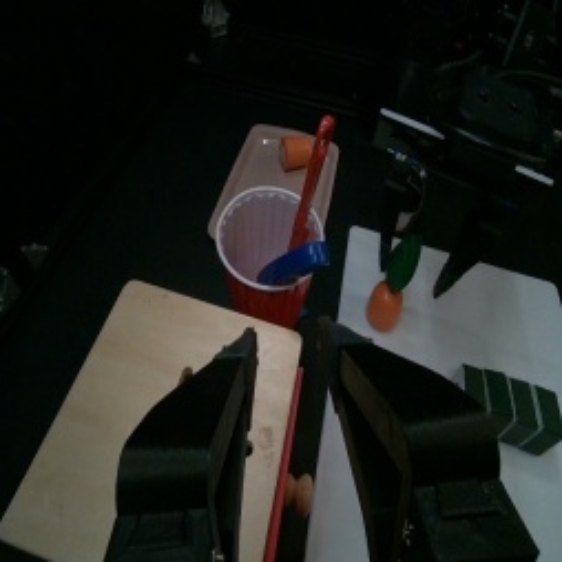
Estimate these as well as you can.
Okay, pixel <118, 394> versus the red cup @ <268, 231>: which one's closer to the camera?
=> Pixel <118, 394>.
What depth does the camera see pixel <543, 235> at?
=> Around 49.5 centimeters.
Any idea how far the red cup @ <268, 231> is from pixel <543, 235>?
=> Around 41.0 centimeters.
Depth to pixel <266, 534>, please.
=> Around 19.9 centimeters.
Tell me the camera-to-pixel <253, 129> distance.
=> Around 56.5 centimeters.
